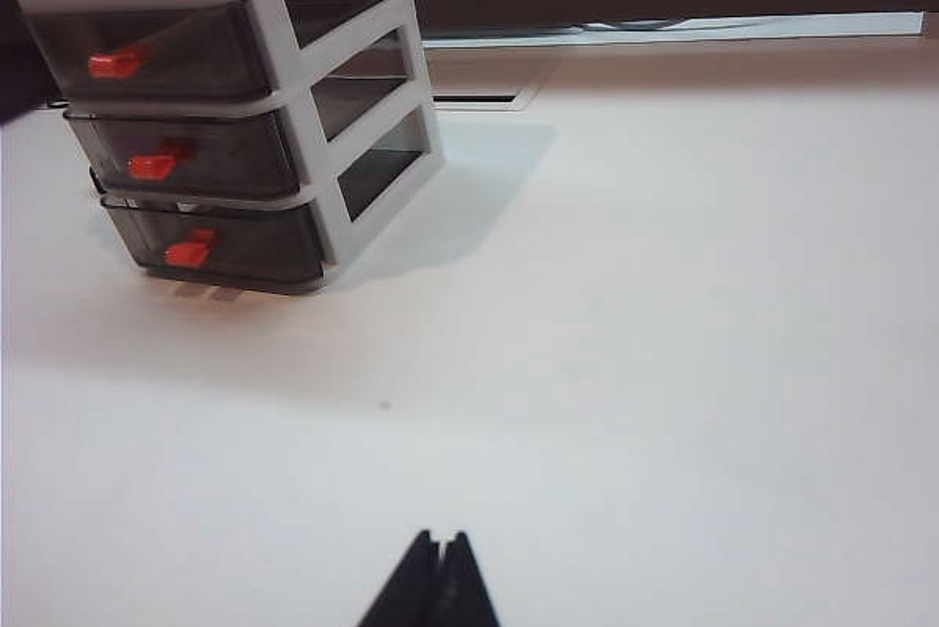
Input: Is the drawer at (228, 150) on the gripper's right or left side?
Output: left
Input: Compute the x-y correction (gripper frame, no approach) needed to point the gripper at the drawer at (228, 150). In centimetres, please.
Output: left: 12.5 cm, then down: 3.7 cm
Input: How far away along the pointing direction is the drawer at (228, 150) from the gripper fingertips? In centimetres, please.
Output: 24.6 cm
